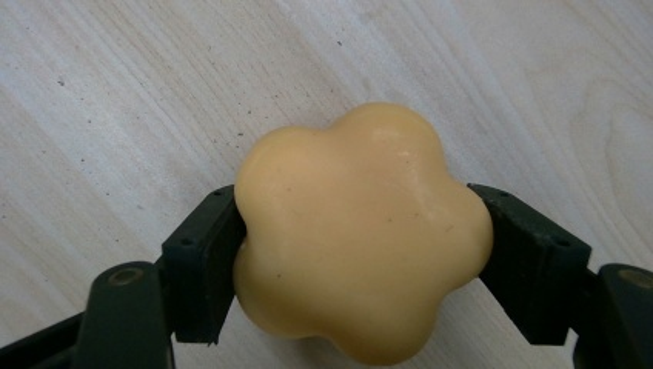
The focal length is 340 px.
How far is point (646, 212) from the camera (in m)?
0.117
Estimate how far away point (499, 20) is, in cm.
11.1
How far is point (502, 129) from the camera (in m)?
0.112
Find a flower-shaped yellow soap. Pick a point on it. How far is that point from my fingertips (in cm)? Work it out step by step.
Where the fingertips would meet: at (352, 203), depth: about 11.2 cm
Flower-shaped yellow soap: at (368, 240), depth: about 7.1 cm
Ahead = object depth - fingertip depth = 7.1 - 11.2 = -4.1 cm
Right of the fingertips: about 0.0 cm
Down from the fingertips: about 0.5 cm
Total distance = sqrt(ahead^2 + right^2 + down^2) = sqrt((-4.1)^2 + 0.0^2 + 0.5^2) = 4.1 cm
